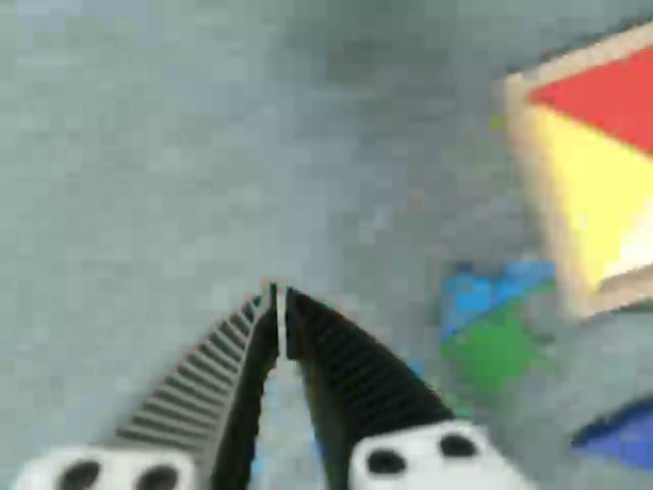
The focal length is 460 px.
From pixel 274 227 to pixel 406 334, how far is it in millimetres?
82

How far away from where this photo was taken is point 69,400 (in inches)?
9.40

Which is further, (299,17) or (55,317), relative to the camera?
(55,317)

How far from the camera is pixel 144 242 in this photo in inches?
8.20

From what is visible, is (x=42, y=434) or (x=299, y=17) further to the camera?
(x=42, y=434)

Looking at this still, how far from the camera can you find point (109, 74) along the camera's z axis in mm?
185

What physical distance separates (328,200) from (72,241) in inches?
4.57

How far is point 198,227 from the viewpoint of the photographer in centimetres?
20.5

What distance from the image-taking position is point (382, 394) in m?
0.089

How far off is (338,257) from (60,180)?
4.90 inches

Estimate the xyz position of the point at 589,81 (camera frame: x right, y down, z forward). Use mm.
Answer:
(100, -59, 172)

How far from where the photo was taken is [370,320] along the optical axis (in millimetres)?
220

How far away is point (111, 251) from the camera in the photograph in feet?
0.690

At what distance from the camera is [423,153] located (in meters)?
0.193

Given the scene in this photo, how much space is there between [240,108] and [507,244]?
130 mm

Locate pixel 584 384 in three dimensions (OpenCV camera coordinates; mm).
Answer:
(132, 71, 230)

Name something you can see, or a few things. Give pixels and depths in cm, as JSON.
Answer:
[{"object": "green square", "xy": [495, 352], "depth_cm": 22.4}]
